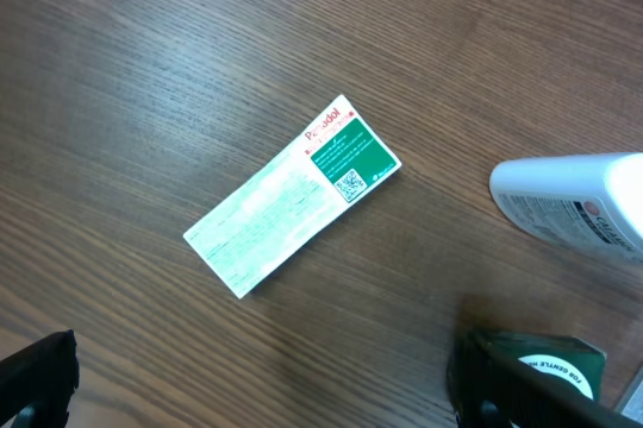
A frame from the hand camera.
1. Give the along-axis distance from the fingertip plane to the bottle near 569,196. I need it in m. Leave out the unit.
0.079
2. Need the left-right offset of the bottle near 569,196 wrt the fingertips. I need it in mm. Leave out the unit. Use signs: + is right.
+129
